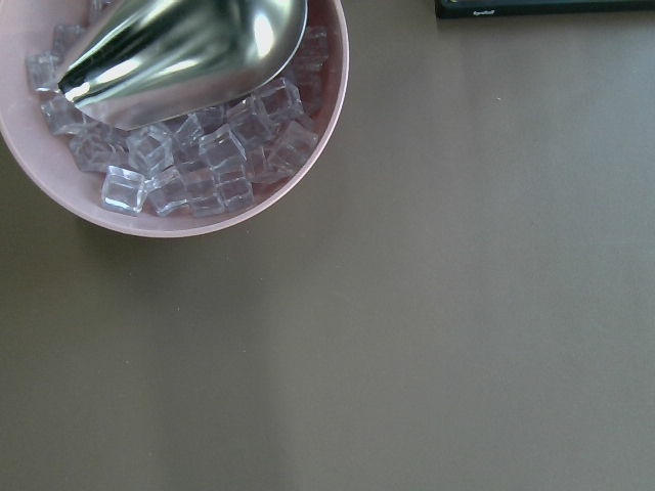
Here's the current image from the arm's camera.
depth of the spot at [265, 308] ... 35 cm
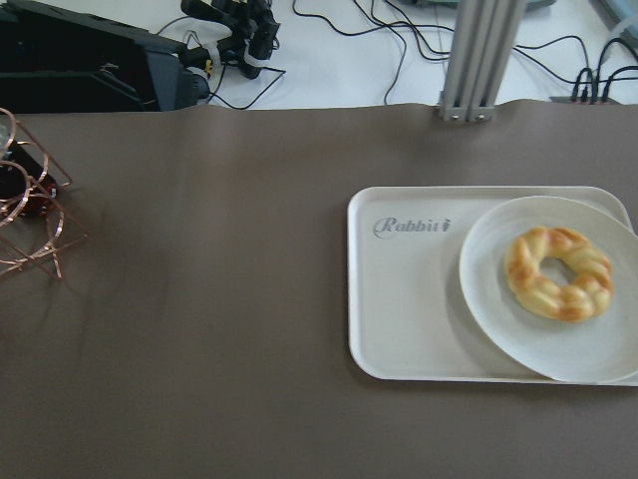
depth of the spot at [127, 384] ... 47 cm
